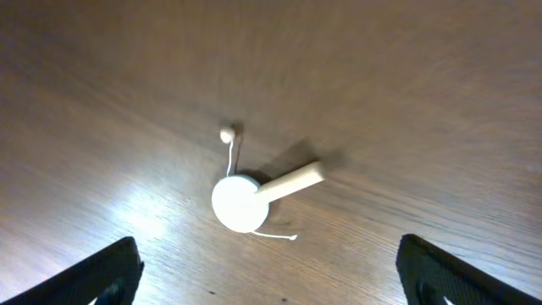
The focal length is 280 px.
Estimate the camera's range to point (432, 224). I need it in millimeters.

206 millimetres

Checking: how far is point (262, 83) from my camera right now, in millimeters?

219 millimetres

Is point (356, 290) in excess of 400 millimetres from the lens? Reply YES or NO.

NO

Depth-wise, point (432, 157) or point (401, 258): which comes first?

point (401, 258)

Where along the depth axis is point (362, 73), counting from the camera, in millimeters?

198 millimetres

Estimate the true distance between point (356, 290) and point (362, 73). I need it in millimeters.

178 millimetres

